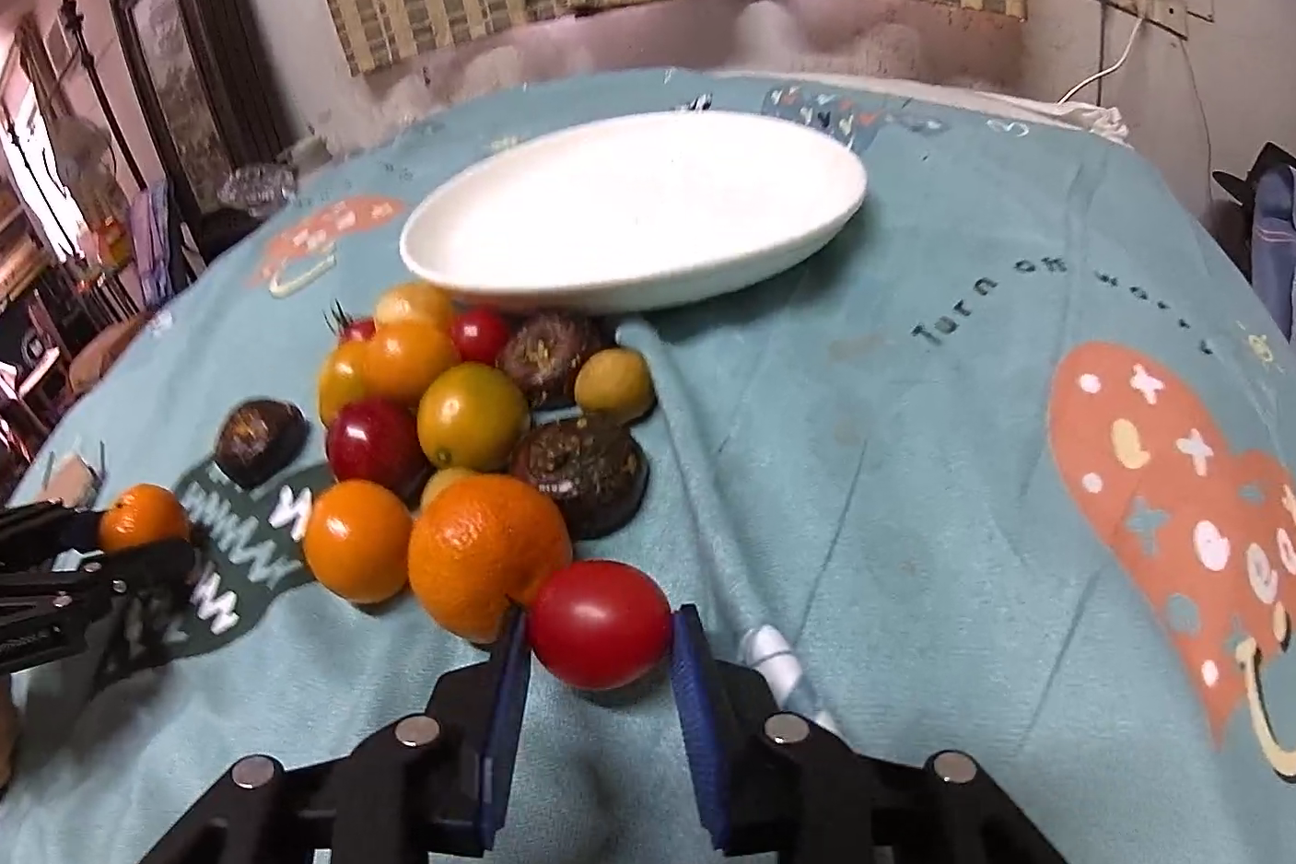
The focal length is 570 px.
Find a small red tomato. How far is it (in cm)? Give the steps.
Pixel: (599, 623)
Edges: (551, 576), (648, 673)
Size in pixels = √((648 - 551)² + (673 - 576)²) = 137 px
True size ≈ 3.0 cm
Depth = focal length · true size / size in pixels = 570 · 3.0 / 137 = 12.5 cm
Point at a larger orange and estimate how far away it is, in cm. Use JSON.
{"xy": [486, 555], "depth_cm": 13.2}
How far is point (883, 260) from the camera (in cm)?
22.2
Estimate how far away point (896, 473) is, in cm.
15.4
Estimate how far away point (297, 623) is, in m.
0.165
